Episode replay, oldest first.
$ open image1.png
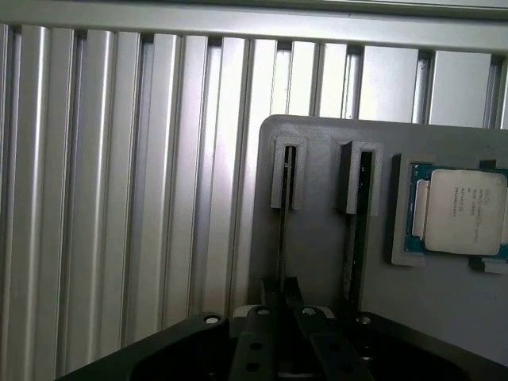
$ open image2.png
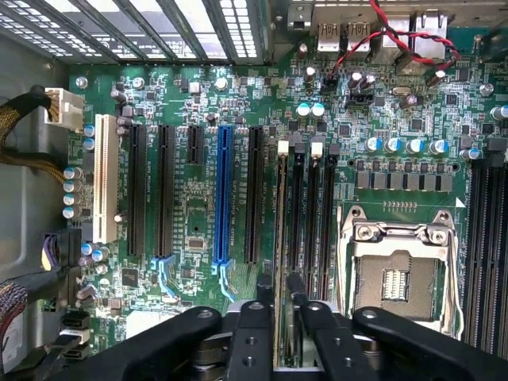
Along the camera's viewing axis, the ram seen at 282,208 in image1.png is 6.2 inches out.
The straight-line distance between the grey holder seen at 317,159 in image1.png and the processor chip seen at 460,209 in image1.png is 2.9 inches.
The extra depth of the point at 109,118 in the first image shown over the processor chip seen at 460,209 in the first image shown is 1.2 inches.
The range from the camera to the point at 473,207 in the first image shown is 6.0 inches.
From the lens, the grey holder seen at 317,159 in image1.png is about 6.7 inches away.
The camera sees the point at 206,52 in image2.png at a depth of 7.8 inches.
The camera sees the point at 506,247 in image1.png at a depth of 6.2 inches.
